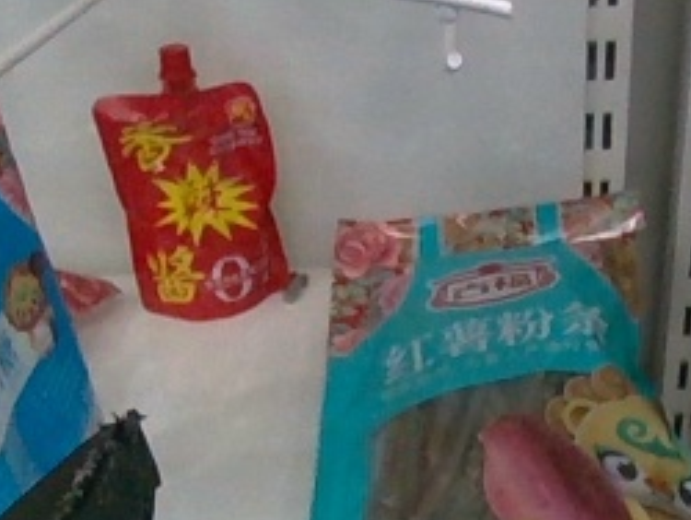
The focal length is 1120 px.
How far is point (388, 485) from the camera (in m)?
0.532
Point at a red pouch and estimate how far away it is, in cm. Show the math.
Pixel: (186, 147)
Edges: (121, 200), (273, 160)
Apparent size = √((273 − 121)² + (200 − 160)²) = 157 px
Actual size ≈ 9.3 cm
Distance from the camera = focal length × actual size ÷ apparent size = 1120 × 9.3 ÷ 157 = 66.3 cm
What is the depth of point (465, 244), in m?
0.711
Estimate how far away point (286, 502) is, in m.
0.559
